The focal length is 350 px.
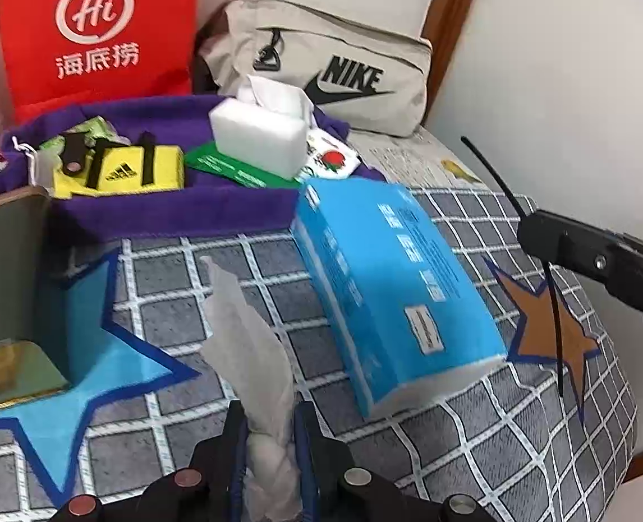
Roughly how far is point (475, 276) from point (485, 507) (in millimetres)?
209

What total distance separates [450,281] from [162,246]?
0.192 meters

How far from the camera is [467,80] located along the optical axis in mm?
602

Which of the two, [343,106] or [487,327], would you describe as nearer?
[487,327]

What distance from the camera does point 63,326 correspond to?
0.520 ft

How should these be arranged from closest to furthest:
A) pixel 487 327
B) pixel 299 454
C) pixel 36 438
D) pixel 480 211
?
pixel 299 454
pixel 36 438
pixel 487 327
pixel 480 211

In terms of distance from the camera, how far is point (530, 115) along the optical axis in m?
0.514

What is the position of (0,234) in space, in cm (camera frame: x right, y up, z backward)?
(-17.2, 2.5, -12.8)

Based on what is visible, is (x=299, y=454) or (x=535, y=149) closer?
(x=299, y=454)

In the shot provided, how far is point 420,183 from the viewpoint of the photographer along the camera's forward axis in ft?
1.331

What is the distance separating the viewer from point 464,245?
0.336 m

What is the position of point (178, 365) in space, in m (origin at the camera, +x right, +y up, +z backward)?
(-0.079, -0.057, -0.173)

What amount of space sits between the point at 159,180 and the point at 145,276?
8.3 cm

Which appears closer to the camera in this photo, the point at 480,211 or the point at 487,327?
the point at 487,327

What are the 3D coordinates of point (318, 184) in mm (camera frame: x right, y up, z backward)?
(-1, 53, -234)

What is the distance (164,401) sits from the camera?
0.513 feet

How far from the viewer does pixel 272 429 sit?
103 mm

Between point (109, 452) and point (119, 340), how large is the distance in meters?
0.067

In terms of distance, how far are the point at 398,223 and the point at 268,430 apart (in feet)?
0.513

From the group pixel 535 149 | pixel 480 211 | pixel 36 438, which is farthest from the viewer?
pixel 535 149

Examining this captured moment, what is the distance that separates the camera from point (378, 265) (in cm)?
19.0

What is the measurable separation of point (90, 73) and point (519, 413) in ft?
1.699

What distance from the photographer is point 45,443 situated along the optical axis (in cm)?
11.6
